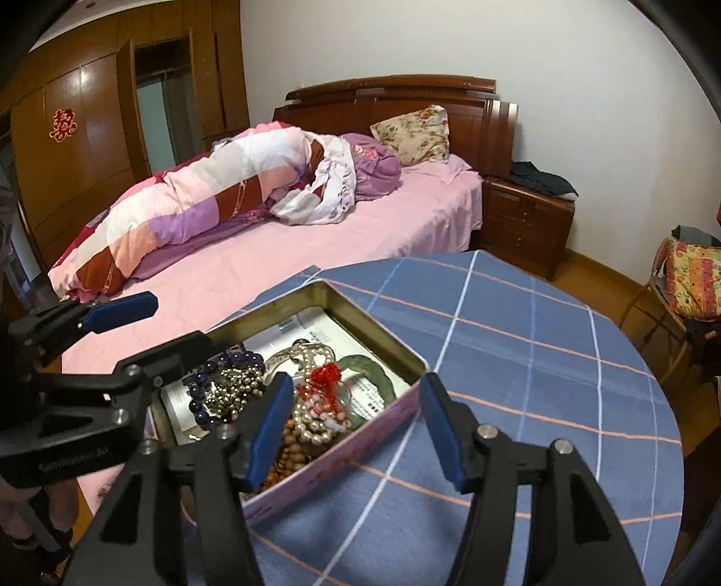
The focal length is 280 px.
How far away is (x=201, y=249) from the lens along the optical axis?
0.781 metres

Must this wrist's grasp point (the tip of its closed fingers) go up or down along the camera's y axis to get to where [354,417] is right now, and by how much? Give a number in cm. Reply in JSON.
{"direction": "down", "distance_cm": 3.9}

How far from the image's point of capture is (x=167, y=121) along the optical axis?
2.211 meters

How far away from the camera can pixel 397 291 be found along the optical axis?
31.8 centimetres

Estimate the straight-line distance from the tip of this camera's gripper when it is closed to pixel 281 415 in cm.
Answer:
4.3

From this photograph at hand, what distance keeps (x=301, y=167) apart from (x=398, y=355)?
0.877 metres

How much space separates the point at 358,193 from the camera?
971 millimetres

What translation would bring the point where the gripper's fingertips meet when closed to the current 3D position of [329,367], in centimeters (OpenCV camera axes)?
(-1.7, 0.6, 6.6)

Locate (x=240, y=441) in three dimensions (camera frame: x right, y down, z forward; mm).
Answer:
(-34, 40, 72)

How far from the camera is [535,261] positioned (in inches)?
50.55

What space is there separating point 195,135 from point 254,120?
27.46 inches

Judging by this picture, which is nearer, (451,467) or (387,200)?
(451,467)

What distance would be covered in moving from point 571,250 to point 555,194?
541 mm

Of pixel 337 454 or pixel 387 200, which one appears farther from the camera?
pixel 387 200

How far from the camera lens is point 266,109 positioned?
2238 mm

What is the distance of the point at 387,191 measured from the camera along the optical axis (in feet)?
3.414

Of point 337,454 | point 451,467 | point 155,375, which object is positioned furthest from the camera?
point 337,454

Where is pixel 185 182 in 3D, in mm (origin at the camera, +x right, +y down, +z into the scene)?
(-519, -394, 686)

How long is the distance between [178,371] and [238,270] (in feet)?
1.995

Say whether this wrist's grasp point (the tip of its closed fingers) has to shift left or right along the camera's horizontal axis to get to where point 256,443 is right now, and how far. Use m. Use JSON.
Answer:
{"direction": "left", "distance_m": 0.030}

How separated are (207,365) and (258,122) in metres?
3.143

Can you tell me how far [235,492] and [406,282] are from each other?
11.75 inches

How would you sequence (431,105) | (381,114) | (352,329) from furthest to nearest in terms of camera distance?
(381,114), (431,105), (352,329)

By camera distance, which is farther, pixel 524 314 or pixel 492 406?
pixel 524 314

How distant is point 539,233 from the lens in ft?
3.899

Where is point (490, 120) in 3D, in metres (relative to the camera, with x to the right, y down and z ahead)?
(0.770, -1.047, 1.134)

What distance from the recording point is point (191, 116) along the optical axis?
6.385 ft
